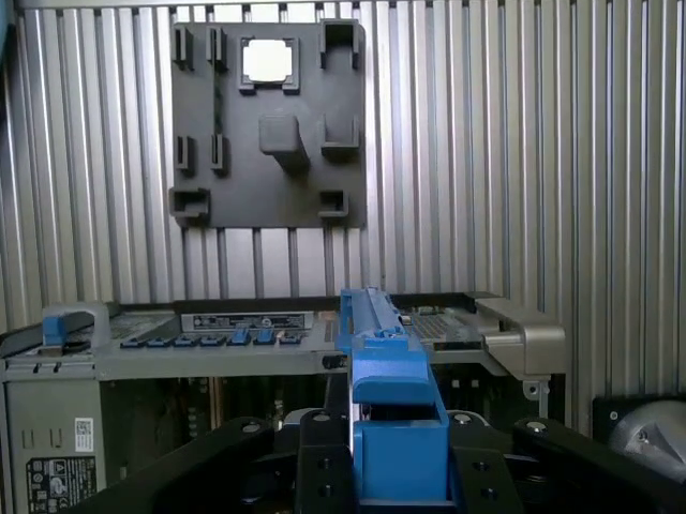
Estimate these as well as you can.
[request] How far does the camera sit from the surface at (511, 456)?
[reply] 107 mm.
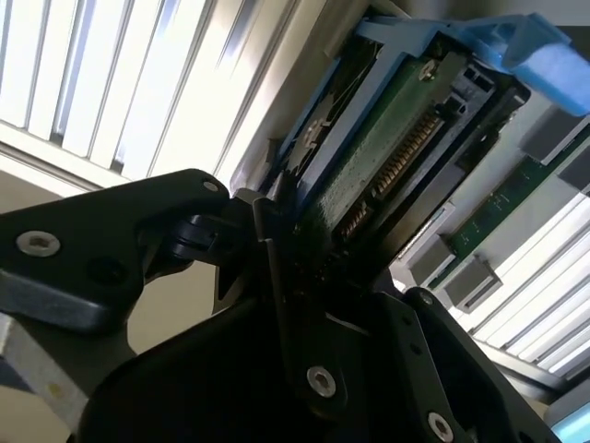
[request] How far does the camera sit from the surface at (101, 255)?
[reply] 72 mm.
